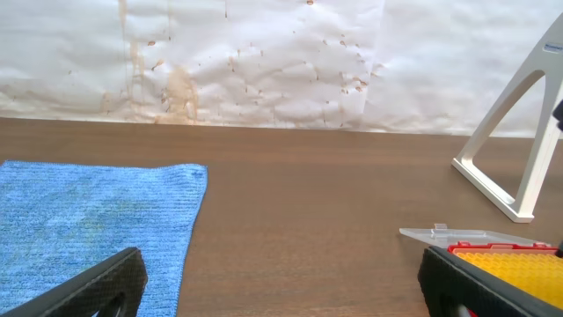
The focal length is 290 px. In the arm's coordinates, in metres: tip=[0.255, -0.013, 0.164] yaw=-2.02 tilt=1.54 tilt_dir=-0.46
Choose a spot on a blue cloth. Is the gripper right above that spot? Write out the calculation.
Blue cloth: pixel (81, 211)
Going straight down, the gripper lands: below the picture
Gap right in the picture ≈ -0.227 m
Gap up in the picture ≈ 0.183 m
Picture right, in the arm's axes = (cos(yaw), sin(yaw)) = (cos(-2.02), sin(-2.02)) = (-0.434, -0.901)
Picture up, in the arm's axes = (-sin(yaw), cos(yaw)) = (0.901, -0.434)
Move = gap right × picture right + gap up × picture up = -0.227 × (-0.434, -0.901) + 0.183 × (0.901, -0.434) = (0.263, 0.125) m
Target = tip + move = (0.255, -0.013) + (0.263, 0.125) = (0.518, 0.112) m
Length of the move = √(0.263² + 0.125²) = 0.291 m
Lined up (within 0.02 m)? 0.291 ≥ 0.02, so no
